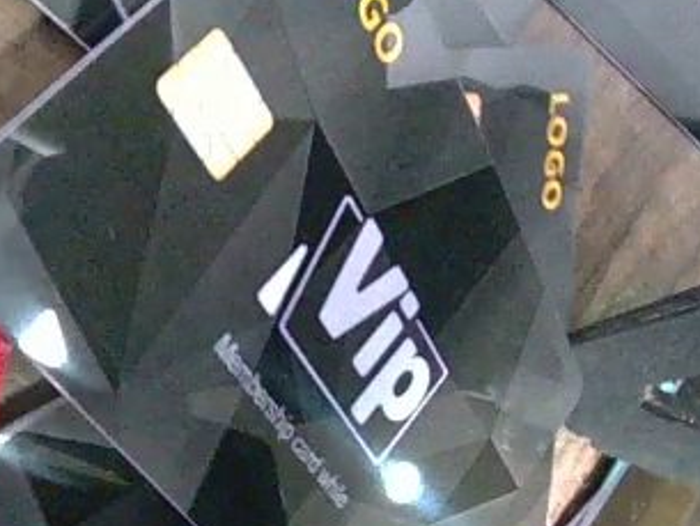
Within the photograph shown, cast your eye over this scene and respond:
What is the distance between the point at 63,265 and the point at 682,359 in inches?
3.70

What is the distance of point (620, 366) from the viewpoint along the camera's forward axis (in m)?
0.13

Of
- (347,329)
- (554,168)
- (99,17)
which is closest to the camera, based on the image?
(99,17)

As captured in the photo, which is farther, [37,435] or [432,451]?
[432,451]

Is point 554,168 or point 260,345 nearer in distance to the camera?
point 260,345

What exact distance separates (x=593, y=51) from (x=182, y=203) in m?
0.07

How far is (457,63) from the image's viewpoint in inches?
3.99

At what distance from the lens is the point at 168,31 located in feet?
0.25

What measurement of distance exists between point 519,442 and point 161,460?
0.188ft

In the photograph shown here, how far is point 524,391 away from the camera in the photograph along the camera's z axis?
12.2cm

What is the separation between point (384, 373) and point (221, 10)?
0.144ft

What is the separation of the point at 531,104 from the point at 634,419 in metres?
0.05

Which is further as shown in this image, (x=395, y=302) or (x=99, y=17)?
(x=395, y=302)

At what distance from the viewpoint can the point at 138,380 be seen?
80 mm

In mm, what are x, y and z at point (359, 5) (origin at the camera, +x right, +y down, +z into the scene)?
(1, -25, 89)

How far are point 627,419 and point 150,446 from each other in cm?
8.2

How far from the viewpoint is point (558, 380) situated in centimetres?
12.8

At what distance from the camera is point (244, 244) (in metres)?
0.08

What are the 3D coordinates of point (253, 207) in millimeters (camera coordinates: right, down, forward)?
(-9, -5, 84)

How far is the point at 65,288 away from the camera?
7.3 centimetres

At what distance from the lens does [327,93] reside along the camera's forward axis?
0.288 ft

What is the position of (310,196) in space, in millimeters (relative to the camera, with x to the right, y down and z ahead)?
(-4, -7, 89)

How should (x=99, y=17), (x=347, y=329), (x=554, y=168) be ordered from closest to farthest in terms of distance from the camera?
(x=99, y=17)
(x=347, y=329)
(x=554, y=168)
